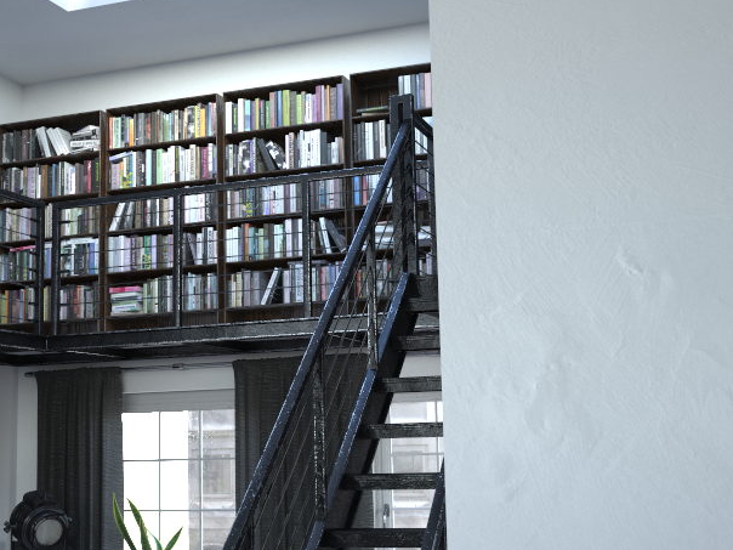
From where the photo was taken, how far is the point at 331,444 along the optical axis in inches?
266

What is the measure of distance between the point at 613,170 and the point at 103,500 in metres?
6.13

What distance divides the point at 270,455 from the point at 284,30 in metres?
4.54

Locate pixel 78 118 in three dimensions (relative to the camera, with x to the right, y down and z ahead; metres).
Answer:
(-2.03, -1.10, 7.65)

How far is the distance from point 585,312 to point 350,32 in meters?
5.63

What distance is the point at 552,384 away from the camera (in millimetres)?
1855

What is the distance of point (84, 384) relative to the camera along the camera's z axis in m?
7.45

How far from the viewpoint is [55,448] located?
7466 mm

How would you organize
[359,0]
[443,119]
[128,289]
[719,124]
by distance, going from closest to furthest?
1. [719,124]
2. [443,119]
3. [359,0]
4. [128,289]

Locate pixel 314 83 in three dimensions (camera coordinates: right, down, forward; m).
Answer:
(-0.33, -1.24, 7.02)

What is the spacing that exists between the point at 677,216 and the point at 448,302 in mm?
426

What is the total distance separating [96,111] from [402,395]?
2900 mm

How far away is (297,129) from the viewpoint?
7036 millimetres

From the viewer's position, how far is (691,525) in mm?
1745

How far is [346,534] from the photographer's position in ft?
11.5

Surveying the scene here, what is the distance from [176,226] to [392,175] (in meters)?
2.07

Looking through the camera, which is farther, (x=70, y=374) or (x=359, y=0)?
(x=70, y=374)

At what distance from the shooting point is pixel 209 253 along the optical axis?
7076 millimetres

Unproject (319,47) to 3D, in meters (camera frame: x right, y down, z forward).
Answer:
(-0.31, -1.53, 7.31)

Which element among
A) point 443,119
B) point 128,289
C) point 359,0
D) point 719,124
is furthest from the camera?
point 128,289

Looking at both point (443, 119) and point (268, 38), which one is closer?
point (443, 119)

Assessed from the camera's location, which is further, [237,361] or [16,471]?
[16,471]

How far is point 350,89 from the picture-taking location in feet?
22.5
